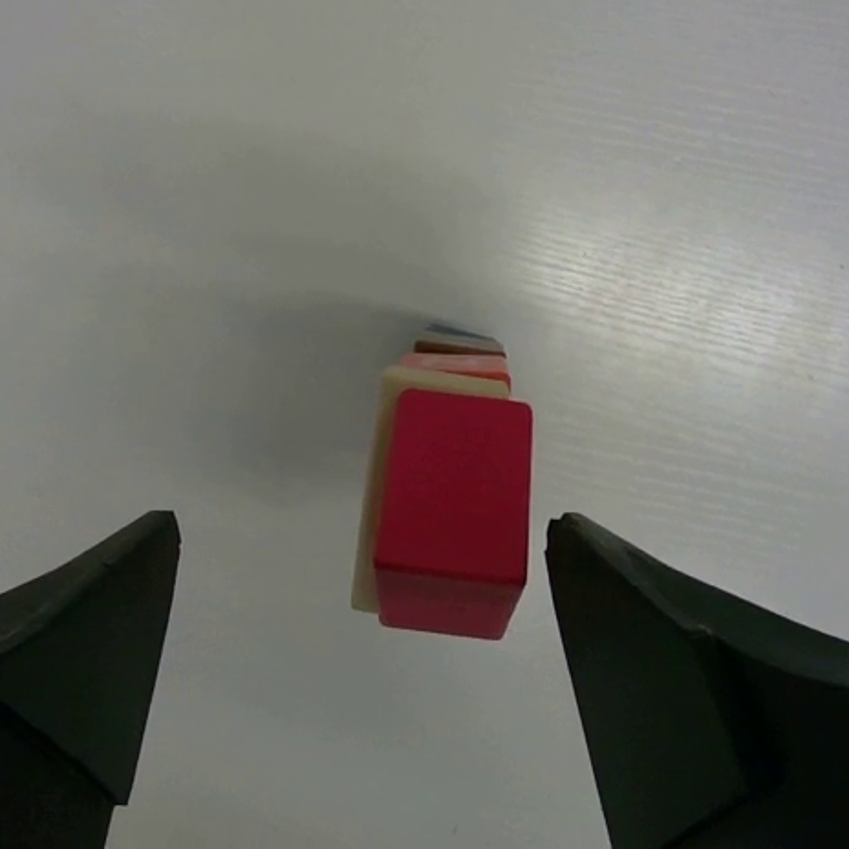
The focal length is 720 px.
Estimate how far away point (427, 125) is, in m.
0.291
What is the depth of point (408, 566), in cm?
14.1
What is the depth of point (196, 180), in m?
0.308
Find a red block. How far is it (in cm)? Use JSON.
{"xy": [454, 520], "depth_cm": 14.5}
